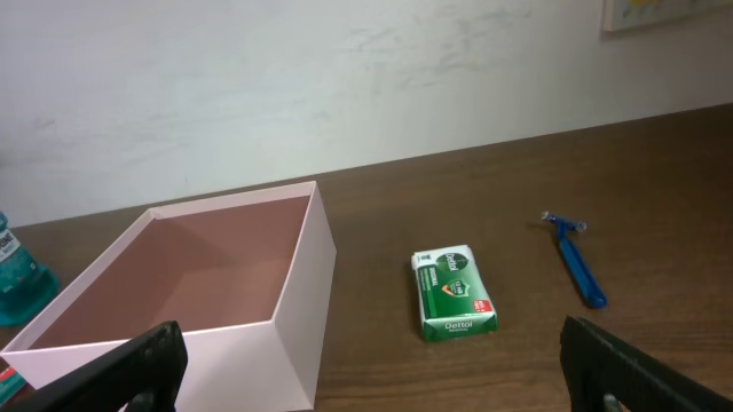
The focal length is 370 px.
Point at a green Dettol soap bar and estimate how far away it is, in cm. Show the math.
Location: (456, 304)
Opposite edges: (419, 297), (484, 287)
Size in pixels = sqrt((484 - 419)^2 + (297 - 287)^2) = 66 px
True size ≈ 5.3 cm
Distance from the camera = focal length * true size / size in pixels = 370 * 5.3 / 66 = 29.7 cm
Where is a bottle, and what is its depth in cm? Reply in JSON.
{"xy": [29, 282], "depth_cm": 44.5}
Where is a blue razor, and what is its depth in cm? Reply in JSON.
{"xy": [593, 296], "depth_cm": 29.3}
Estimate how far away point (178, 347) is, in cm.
9.4
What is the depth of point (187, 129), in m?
0.61
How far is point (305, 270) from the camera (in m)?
0.29
